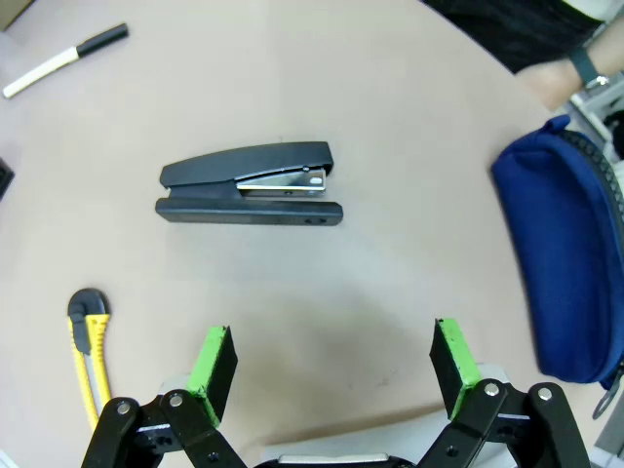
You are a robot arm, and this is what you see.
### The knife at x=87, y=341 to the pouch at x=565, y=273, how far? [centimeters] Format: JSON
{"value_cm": 36.7}

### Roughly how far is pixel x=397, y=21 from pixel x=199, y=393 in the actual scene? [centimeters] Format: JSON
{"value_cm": 33.0}

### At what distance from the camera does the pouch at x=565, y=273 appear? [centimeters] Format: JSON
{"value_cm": 23.1}

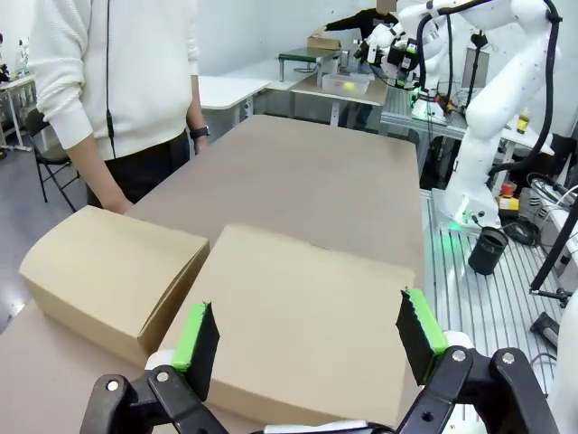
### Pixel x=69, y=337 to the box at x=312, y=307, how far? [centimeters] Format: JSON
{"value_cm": 34.9}

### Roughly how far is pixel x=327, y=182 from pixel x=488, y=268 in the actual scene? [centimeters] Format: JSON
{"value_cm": 47.2}

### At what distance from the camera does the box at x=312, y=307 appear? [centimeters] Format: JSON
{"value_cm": 37.0}

